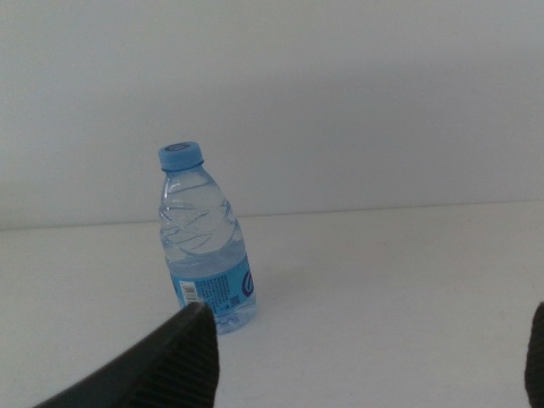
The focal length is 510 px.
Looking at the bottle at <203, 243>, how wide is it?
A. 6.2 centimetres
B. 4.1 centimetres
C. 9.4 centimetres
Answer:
A.
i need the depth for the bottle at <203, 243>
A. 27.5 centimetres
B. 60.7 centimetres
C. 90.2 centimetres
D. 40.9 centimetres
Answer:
D.
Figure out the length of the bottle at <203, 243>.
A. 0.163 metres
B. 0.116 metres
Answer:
A.
